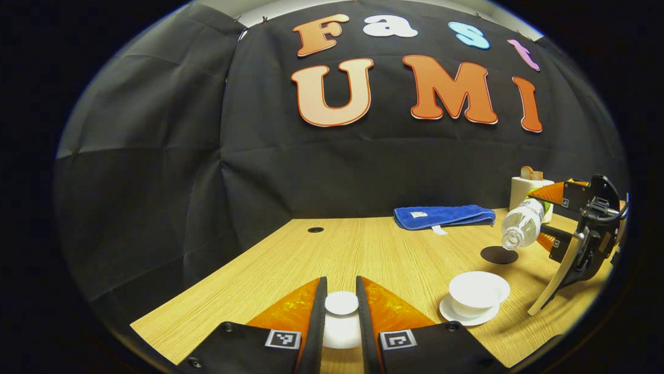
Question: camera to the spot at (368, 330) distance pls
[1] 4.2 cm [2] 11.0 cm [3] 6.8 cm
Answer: [3]

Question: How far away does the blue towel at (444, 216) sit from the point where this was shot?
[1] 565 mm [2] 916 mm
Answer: [1]

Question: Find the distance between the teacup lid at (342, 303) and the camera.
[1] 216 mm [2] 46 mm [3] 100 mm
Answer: [3]

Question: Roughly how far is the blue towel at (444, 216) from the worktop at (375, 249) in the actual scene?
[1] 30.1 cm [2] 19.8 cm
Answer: [1]

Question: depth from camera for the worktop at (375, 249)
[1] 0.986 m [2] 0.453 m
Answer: [2]

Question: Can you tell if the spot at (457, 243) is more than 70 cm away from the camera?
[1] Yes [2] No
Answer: [2]

